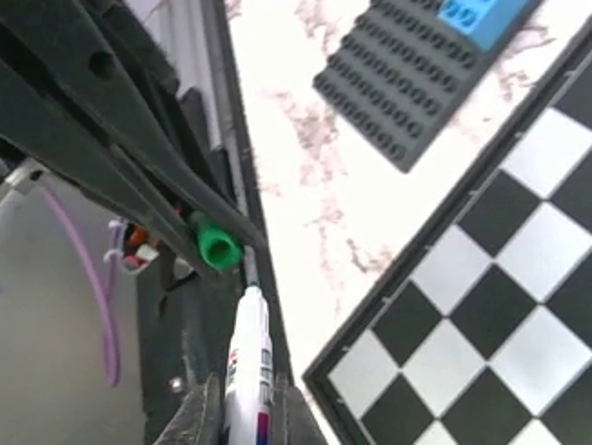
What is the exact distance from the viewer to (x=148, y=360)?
1.858 feet

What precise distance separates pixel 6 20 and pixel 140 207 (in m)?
0.068

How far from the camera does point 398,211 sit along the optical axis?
0.430 meters

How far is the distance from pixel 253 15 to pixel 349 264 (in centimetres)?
30.8

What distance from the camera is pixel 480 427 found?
30.9 cm

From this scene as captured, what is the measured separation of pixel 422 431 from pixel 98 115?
0.208 metres

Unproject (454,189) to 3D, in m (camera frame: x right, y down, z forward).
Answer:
(0.082, -0.016, 0.375)

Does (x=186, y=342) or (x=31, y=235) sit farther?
(x=31, y=235)

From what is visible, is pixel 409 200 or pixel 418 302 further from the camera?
pixel 409 200

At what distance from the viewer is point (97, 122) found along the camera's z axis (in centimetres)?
22.8

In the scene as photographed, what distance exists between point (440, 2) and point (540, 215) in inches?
7.09

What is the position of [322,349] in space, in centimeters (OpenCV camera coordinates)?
(1.5, 7.2, 40.1)

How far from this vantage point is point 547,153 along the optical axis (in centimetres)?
34.2

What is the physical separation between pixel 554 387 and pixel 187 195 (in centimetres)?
17.1

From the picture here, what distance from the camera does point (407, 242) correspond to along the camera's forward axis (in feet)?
1.361

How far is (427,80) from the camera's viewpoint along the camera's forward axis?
0.441 m

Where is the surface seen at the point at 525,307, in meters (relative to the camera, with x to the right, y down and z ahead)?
(0.102, 0.038, 0.317)

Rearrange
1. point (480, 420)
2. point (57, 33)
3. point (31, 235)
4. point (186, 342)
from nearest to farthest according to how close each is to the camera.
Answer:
point (57, 33)
point (480, 420)
point (186, 342)
point (31, 235)

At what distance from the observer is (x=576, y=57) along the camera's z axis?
1.155 ft

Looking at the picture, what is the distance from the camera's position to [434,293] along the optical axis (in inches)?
14.11

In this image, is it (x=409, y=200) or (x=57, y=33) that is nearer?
(x=57, y=33)

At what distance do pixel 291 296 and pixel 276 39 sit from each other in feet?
0.794

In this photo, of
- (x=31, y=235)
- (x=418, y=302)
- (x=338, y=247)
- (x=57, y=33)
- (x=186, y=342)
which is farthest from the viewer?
(x=31, y=235)
